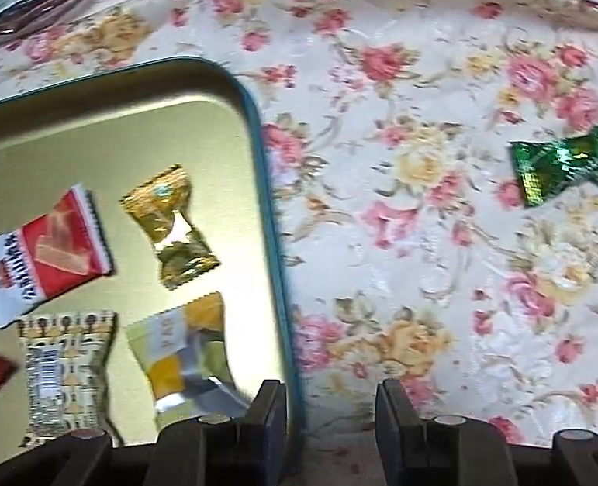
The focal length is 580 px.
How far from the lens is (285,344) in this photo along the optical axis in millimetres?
251

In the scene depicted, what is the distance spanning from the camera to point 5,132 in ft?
0.956

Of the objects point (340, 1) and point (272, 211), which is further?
point (340, 1)

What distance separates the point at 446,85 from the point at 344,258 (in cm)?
10.4

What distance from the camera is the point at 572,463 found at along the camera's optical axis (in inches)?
3.16

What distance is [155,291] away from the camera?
0.887 feet

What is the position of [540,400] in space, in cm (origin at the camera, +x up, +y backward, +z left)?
(-7.2, -24.3, -11.1)

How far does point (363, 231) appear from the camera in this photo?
26.9 centimetres

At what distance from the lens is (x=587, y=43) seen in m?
0.280

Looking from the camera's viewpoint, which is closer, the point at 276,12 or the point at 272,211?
the point at 272,211

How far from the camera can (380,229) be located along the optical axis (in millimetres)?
269

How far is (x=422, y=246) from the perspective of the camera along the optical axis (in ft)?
0.870

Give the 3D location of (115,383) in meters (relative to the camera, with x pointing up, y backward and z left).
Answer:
(-0.067, -0.263, 0.089)

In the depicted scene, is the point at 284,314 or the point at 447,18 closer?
the point at 284,314

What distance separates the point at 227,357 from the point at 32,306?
0.344ft

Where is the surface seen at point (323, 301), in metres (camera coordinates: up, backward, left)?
(-0.026, -0.264, -0.011)

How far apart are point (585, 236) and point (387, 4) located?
0.155m

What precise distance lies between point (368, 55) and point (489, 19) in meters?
0.070

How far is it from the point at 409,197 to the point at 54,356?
184 mm

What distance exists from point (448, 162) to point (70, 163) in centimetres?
19.3

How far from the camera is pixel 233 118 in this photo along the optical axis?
283 millimetres
